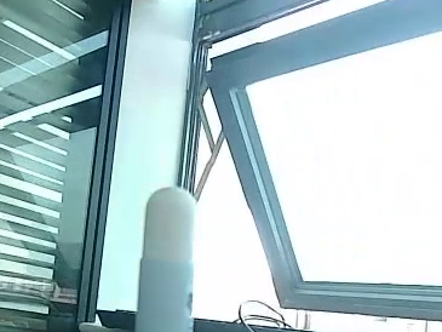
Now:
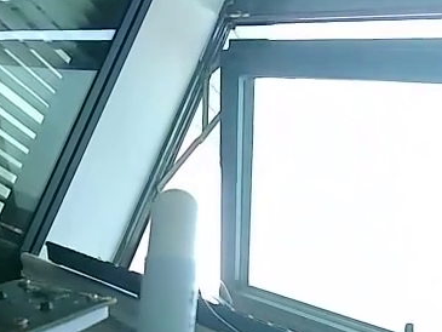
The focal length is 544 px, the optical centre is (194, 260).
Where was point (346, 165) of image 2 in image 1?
[361, 140]
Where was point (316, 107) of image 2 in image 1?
[316, 93]
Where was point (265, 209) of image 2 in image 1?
[295, 202]
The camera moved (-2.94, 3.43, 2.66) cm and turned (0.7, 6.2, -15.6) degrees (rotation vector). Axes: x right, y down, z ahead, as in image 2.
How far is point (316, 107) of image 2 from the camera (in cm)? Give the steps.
In image 1: (316, 93)
Lens distortion: small
Without the rotation = (316, 93) rotated by (-0.7, -6.2, 15.6) degrees = (294, 134)
Shift in y = 134 - 107 = 27 px
Pixels from centre = 134 - 260 = -126 px
Depth = (focal length · move down - pixels from centre · move ahead) / shift = (544 · 3.43 - (-126) · 2.66) / 27 = (1865.92 - (-335.16)) / 27 = 2201.08 / 27 = 81.5 cm
